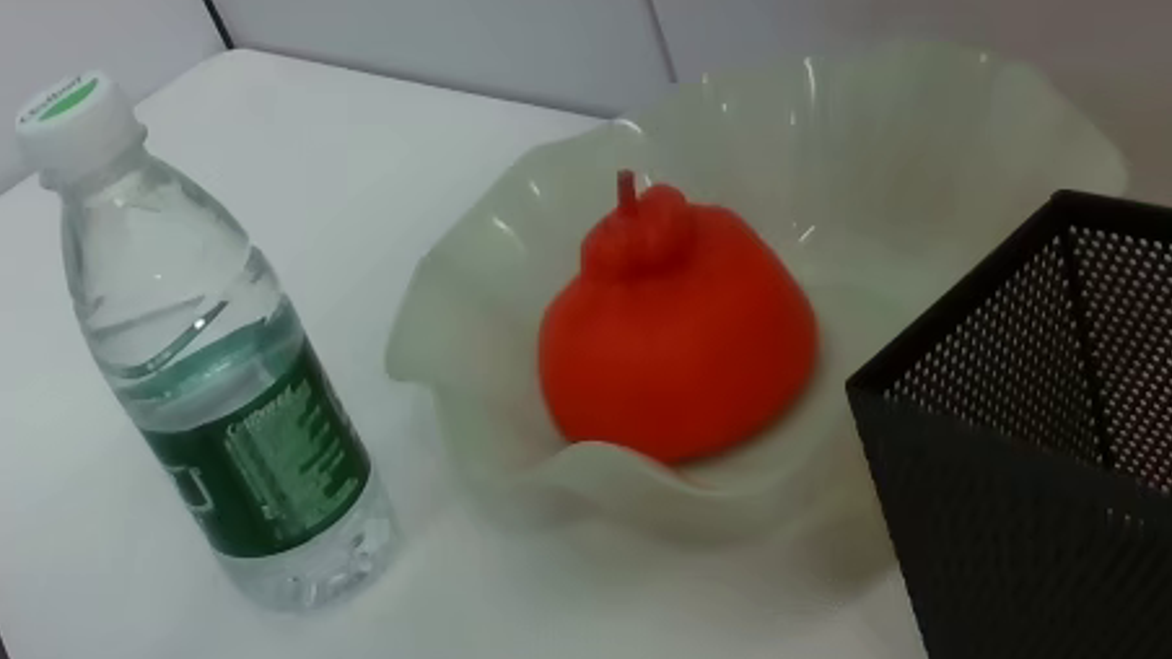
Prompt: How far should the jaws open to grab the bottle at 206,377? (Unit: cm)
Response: 5.9 centimeters

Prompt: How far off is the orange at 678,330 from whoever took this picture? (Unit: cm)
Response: 45.7 centimeters

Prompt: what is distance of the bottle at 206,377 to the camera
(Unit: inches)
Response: 17.6 inches

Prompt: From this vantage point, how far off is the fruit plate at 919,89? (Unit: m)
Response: 0.500 meters

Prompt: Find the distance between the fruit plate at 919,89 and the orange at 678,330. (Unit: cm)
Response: 12.3 centimeters

